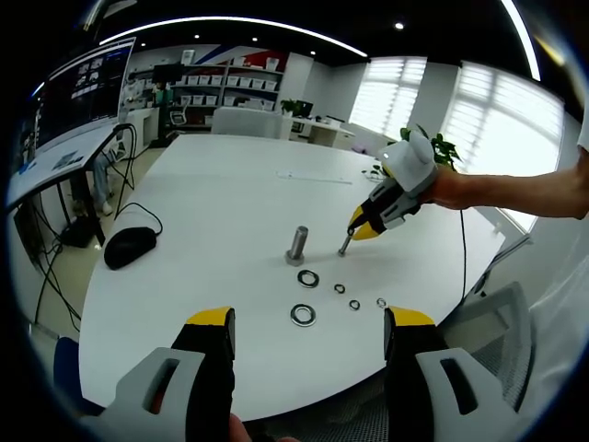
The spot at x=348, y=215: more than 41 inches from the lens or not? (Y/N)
N
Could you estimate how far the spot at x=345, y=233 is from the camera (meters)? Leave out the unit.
0.446
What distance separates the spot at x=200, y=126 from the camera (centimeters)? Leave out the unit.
399.1
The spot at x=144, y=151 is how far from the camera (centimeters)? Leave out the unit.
243.4
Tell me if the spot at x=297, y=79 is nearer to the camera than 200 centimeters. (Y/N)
N
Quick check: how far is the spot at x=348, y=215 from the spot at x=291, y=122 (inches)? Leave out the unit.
112.7
